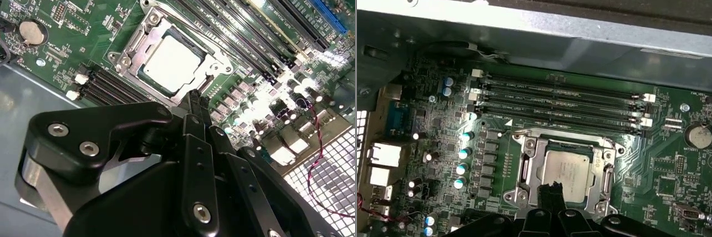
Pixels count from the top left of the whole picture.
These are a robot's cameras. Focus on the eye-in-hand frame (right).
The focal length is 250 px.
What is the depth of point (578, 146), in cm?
22.0
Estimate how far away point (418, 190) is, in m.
0.22
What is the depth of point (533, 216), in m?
0.11
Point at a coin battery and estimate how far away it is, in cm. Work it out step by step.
Position in the image: (697, 136)
Endpoints: (696, 148), (701, 122)
Size in pixels = sqrt((701 - 696)^2 + (148 - 122)^2) = 26 px
Actual size ≈ 2.3 cm
Distance from the camera = focal length * actual size / size in pixels = 250 * 2.3 / 26 = 22.1 cm
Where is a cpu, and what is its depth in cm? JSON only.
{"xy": [567, 170], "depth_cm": 21.5}
